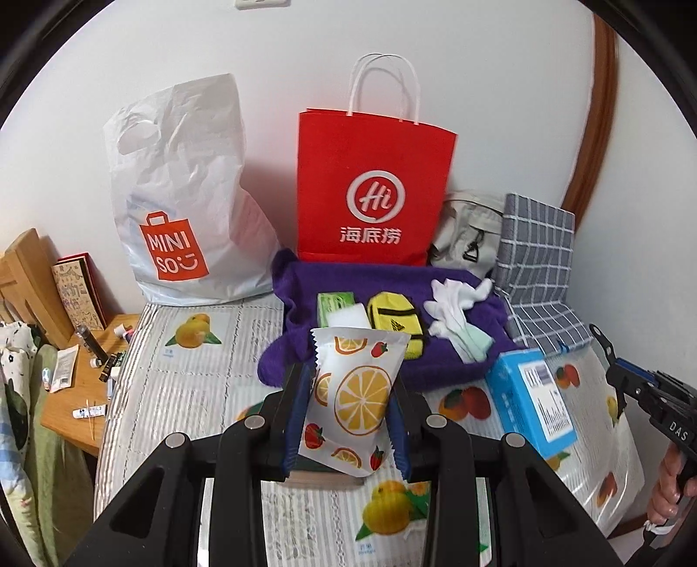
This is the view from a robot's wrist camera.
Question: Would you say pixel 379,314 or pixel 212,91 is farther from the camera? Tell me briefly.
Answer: Probably pixel 379,314.

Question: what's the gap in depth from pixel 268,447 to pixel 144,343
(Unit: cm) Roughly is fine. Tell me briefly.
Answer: Roughly 25 cm.

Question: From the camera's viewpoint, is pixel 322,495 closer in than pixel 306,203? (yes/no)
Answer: Yes

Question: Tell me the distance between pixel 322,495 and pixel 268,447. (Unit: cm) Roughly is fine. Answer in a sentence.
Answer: The distance is about 22 cm.

